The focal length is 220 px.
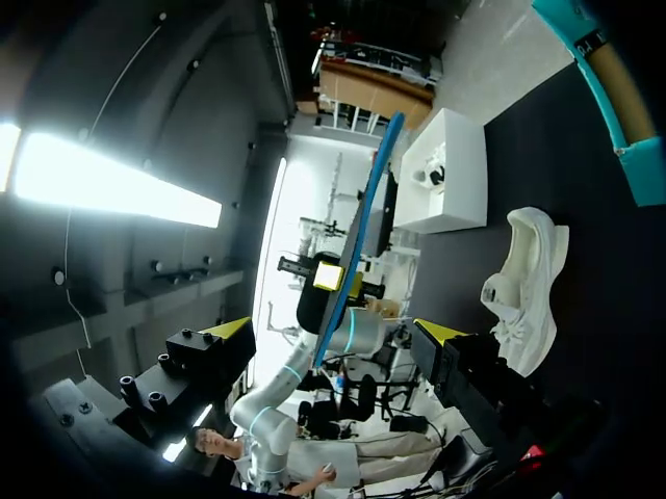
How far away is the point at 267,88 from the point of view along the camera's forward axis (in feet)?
11.536

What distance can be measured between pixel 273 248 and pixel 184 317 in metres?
2.604

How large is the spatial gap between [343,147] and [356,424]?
6.054 m

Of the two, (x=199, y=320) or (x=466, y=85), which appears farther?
(x=199, y=320)

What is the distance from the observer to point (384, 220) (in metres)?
1.687

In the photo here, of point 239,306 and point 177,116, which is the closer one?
point 177,116

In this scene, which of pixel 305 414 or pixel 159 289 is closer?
pixel 305 414

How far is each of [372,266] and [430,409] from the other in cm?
304.3

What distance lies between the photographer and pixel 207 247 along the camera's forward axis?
149.20 inches

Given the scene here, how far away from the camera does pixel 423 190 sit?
2.644ft

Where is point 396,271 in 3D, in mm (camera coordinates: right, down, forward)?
(988, 425, 3394)

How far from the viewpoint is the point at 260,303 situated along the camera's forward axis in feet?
16.616

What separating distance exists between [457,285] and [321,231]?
1357 mm

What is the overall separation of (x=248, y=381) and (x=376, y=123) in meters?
7.494

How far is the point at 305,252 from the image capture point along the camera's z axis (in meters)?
1.791

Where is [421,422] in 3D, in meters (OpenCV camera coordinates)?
(0.770, 1.568, 1.355)

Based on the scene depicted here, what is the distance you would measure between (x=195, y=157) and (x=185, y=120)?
0.691 m

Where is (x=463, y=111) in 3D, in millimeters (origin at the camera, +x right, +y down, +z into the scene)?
(1397, -1448, 1765)

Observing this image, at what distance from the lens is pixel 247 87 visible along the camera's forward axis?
329.4 centimetres

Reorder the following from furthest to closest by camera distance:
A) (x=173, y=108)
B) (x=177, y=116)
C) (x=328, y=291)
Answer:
1. (x=177, y=116)
2. (x=173, y=108)
3. (x=328, y=291)

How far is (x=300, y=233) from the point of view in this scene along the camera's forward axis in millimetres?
1797

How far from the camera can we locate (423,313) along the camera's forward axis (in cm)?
71.4

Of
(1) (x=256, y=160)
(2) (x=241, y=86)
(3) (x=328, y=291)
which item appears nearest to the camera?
(3) (x=328, y=291)
